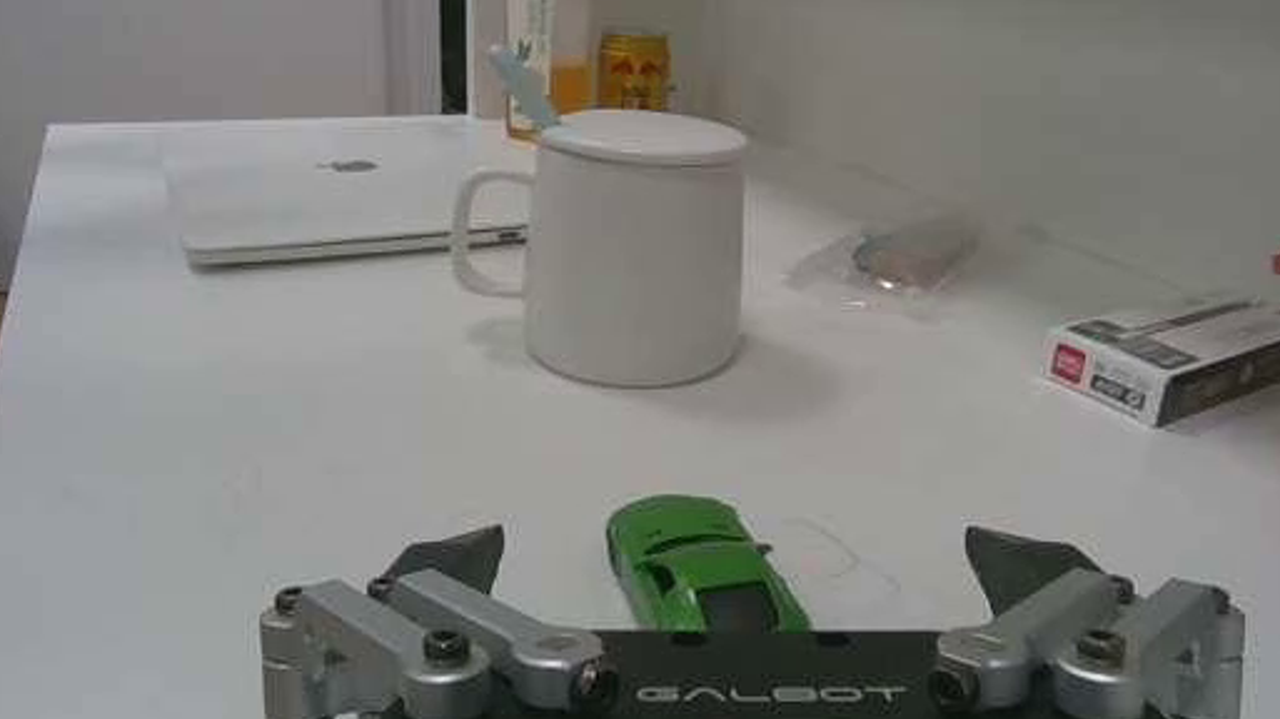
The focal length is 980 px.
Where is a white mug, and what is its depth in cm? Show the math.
Location: (632, 248)
Opposite edges: (593, 380), (600, 110)
Size in the image = sqrt((600 - 593)^2 + (380 - 110)^2) = 270 px
True size: about 10.9 cm
Depth = focal length * true size / size in the image = 980 * 10.9 / 270 = 39.6 cm
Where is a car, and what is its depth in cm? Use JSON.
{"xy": [707, 567], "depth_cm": 23.6}
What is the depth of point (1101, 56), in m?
0.588
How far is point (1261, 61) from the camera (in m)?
0.504
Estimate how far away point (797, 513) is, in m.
0.309
